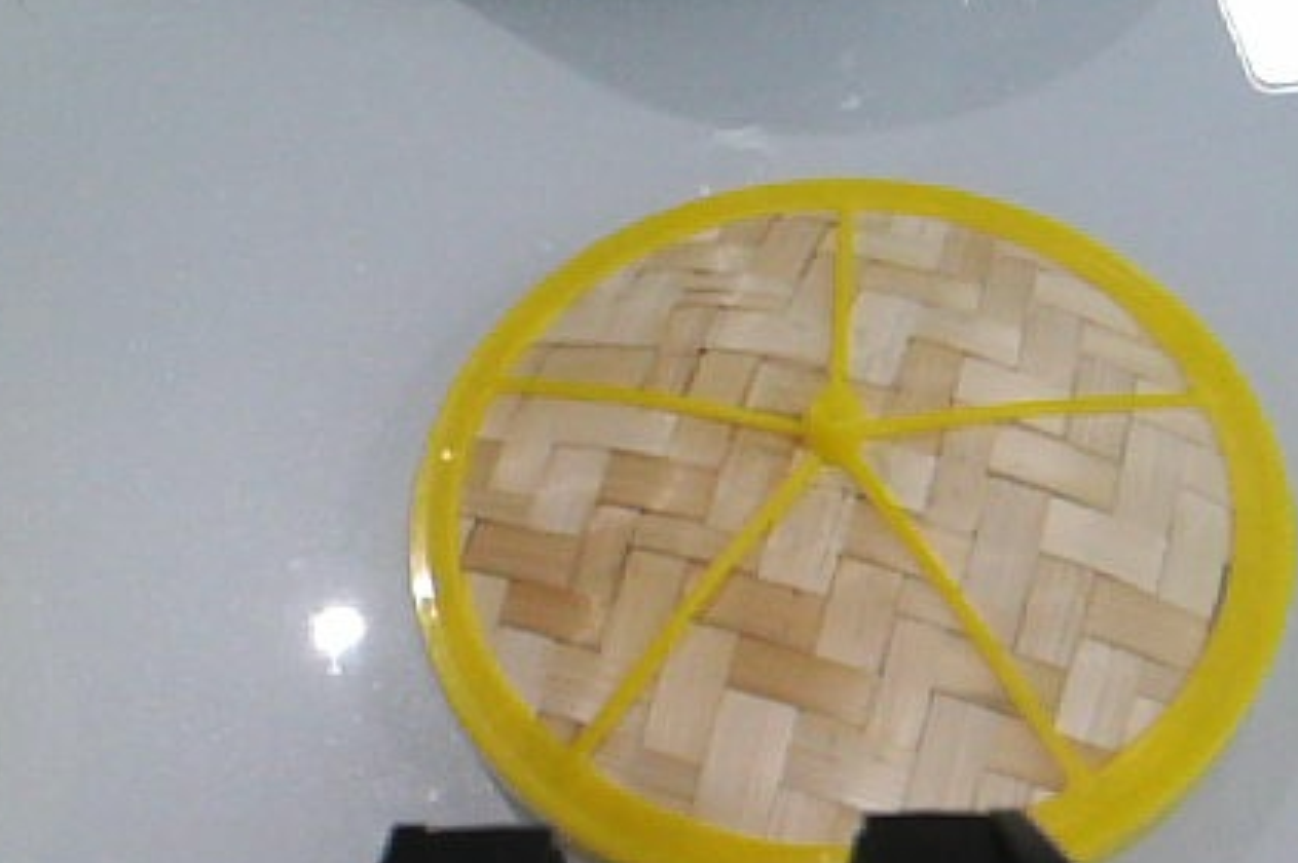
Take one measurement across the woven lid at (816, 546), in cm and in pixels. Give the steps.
Real size: about 21.5 cm
Opposite edges: (430, 631), (1271, 448)
Size in pixels = sqrt((1271 - 430)^2 + (631 - 448)^2) = 861 px
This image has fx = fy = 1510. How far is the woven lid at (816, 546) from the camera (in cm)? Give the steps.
Depth = focal length * real size / size in pixels = 1510 * 21.5 / 861 = 37.7 cm
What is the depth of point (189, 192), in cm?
48.7
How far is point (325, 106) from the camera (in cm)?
50.3
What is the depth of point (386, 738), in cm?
38.3
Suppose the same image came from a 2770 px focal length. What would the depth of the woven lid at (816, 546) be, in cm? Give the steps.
Depth = focal length * real size / size in pixels = 2770 * 21.5 / 861 = 69.2 cm
